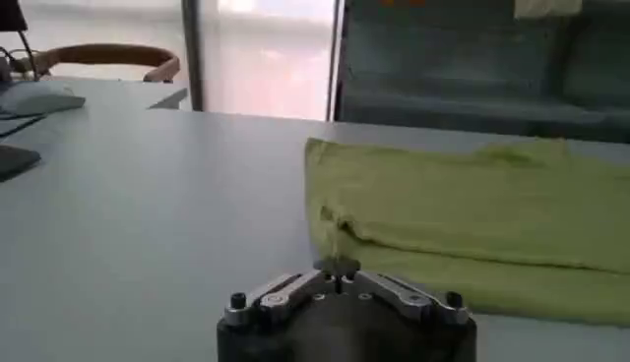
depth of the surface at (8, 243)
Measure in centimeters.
I'd say 24.2 centimeters.

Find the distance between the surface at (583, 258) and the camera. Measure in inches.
10.6 inches, roughly.

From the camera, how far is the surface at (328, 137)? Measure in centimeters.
I'd say 49.8 centimeters.

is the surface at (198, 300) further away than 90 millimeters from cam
Yes.

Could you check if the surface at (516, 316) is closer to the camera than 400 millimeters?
Yes.

